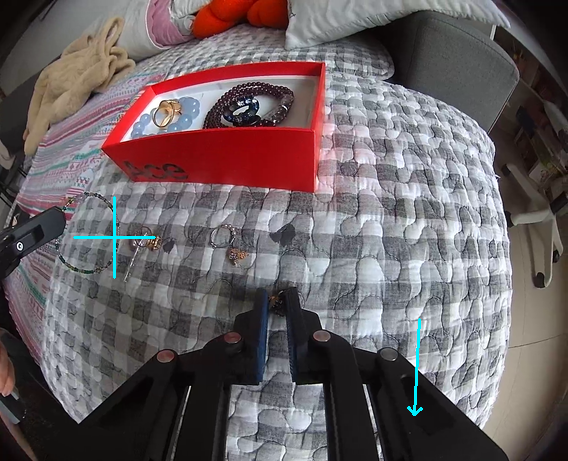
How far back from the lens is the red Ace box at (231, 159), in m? 0.133
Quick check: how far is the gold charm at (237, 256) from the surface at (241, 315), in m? 0.051
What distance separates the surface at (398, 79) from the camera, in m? 0.235
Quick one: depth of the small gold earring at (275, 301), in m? 0.125
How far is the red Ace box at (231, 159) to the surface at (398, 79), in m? 0.316
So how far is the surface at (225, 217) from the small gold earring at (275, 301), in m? 0.070
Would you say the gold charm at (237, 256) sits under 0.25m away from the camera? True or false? true
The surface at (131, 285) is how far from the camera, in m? 0.141
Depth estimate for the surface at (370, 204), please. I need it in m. 0.142
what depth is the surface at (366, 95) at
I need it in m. 0.189
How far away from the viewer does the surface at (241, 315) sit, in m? 0.097
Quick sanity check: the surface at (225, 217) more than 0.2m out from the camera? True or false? false
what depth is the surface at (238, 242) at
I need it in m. 0.144
